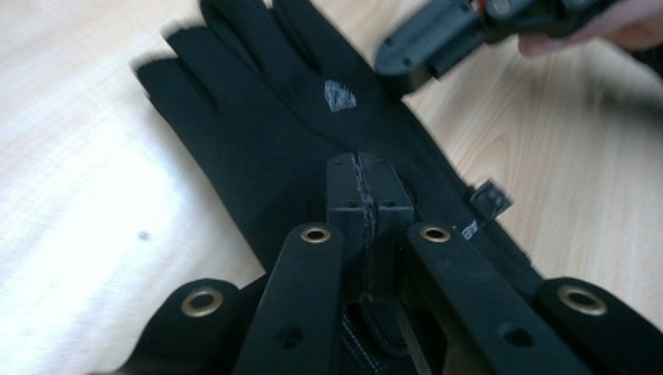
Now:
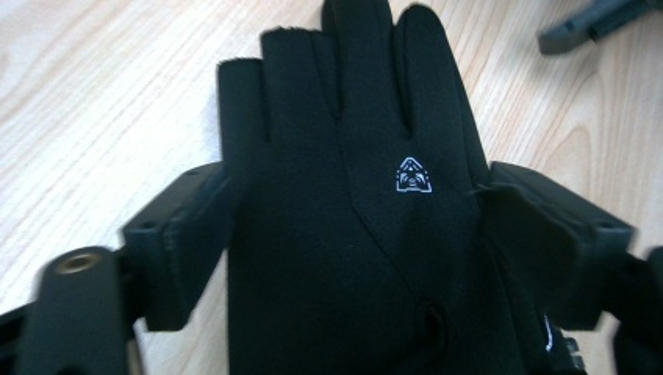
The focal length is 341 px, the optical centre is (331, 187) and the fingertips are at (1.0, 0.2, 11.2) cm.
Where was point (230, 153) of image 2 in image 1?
[229, 89]
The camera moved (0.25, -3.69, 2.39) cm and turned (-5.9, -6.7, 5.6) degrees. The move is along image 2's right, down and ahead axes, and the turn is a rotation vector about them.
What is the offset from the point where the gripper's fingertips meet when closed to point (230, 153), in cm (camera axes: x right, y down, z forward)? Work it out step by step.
Same point in image 1: (229, 89)
Lens distortion: small
Corrected for the turn = (229, 89) rotated by (5.9, 6.7, -5.6) degrees = (258, 62)
Shift in y = 62 - 153 = -91 px
Pixels from centre = 62 - 187 = -125 px
Depth = (focal length × move down - pixels from centre × move ahead) / shift = (341 × (-3.69) - (-125) × 2.39) / (-91) = (-1258.29 - (-298.75)) / (-91) = -959.54 / (-91) = 10.5 cm
Right of the camera = (x - centre x) × depth / focal length = (230 - 331) × 10.5 / 341 = -3.1 cm
Down from the camera = (y - centre y) × depth / focal length = (153 - 187) × 10.5 / 341 = -1.0 cm
From the fingertips = (right, down, depth) - fingertips = (-3.1, -1.0, 10.5) - (1.0, 0.2, 11.2) = (-4.1, -1.2, -0.7) cm
Is that point where the fingertips would close? maybe
